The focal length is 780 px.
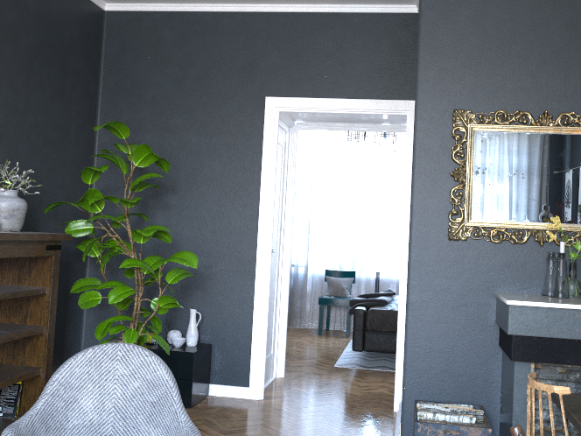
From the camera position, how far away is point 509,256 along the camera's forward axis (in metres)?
4.51

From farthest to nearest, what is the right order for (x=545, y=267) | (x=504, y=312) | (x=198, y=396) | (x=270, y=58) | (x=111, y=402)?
(x=270, y=58), (x=198, y=396), (x=545, y=267), (x=504, y=312), (x=111, y=402)

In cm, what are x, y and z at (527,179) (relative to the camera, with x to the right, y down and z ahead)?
(137, -22, 449)

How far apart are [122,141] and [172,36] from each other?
921 mm

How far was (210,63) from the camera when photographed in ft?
19.7

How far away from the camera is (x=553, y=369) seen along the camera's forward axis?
4.41 meters

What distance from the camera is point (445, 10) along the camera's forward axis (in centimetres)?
461

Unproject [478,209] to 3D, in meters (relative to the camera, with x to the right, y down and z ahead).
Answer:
(1.09, -0.05, 4.53)

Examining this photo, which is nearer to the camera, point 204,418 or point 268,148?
point 204,418

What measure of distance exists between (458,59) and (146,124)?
103 inches

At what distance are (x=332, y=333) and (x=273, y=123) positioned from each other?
4.76 metres

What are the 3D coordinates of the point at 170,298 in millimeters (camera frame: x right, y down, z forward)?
(-736, 494, 4773)

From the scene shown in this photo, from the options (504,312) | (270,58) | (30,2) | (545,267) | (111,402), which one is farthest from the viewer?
(270,58)

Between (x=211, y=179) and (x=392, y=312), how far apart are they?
100 inches

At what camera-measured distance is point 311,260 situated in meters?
10.4

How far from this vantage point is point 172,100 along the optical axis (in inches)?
238

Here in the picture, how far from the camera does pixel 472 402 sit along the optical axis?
4.52 meters

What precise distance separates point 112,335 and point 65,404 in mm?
3404

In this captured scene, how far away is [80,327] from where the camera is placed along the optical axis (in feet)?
20.0

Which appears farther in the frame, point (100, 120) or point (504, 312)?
point (100, 120)

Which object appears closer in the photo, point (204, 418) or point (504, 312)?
point (504, 312)

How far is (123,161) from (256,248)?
1.38 m

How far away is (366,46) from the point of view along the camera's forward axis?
5.82 m
